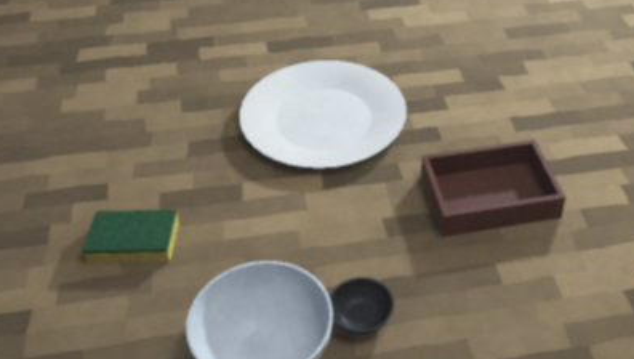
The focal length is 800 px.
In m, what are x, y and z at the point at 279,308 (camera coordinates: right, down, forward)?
(-0.045, 0.158, 1.017)

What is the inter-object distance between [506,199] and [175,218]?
1.532 feet

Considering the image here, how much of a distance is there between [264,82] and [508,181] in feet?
1.440

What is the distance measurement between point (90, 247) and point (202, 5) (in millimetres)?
631

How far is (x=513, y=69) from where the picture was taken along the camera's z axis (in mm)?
1366

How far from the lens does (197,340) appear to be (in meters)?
0.958

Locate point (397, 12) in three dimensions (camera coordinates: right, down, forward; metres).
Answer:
(0.154, -0.320, 1.511)

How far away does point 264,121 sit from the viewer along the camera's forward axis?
4.219 ft

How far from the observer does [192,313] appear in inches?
37.63

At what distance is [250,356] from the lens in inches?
38.83

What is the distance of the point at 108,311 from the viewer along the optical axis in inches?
41.40

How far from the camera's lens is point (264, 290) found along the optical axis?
1.017m

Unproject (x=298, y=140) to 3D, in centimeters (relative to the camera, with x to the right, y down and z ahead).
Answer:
(-2.8, -6.2, 125.7)

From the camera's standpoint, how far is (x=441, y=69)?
4.512 feet

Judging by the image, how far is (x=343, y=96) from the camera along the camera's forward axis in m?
1.328
